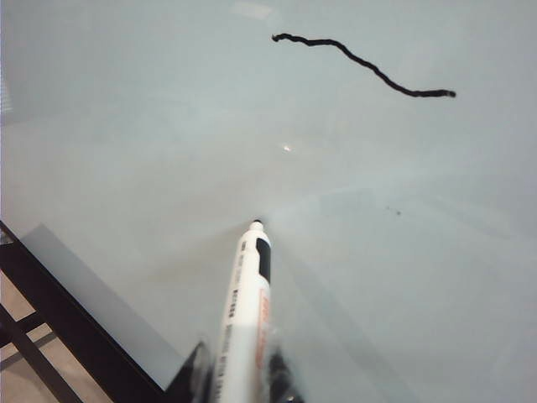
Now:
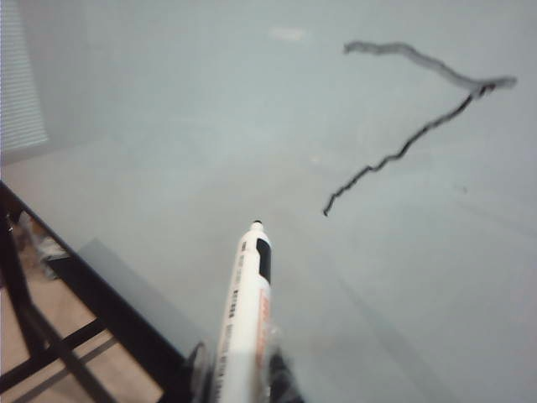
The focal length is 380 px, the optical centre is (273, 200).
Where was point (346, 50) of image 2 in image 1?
[274, 43]
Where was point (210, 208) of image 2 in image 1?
[142, 206]
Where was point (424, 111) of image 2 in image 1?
[356, 121]
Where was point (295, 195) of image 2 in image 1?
[226, 201]
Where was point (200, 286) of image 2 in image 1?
[137, 286]
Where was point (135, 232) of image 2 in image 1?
[72, 223]
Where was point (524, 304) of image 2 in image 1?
[456, 341]
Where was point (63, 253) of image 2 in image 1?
[5, 239]
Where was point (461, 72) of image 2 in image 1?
[395, 80]
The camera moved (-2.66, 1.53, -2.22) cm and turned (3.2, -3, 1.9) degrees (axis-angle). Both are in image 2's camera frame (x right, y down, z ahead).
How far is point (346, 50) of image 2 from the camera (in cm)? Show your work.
Match in image 1: (274, 43)
Lens distortion: small
Corrected for the turn = (274, 43) rotated by (-3.2, 3, -1.9) degrees = (289, 67)
Parallax in x = 289 - 346 = -57 px
Pixels from centre = 289 - 273 = 16 px
Depth = (focal length · move right - pixels from centre · move ahead) / parallax = (380 · (-2.66) - 16 · (-2.22)) / (-57) = (-1010.8 - (-35.52)) / (-57) = -975.28 / (-57) = 17.1 cm
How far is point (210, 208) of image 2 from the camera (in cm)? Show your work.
Match in image 1: (142, 206)
Lens distortion: small
Corrected for the turn = (142, 206) rotated by (-3.2, 3, -1.9) degrees = (164, 231)
Parallax in x = 164 - 210 = -46 px
Pixels from centre = 164 - 273 = -109 px
Depth = (focal length · move right - pixels from centre · move ahead) / parallax = (380 · (-2.66) - (-109) · (-2.22)) / (-46) = (-1010.8 - 241.98) / (-46) = -1252.78 / (-46) = 27.2 cm
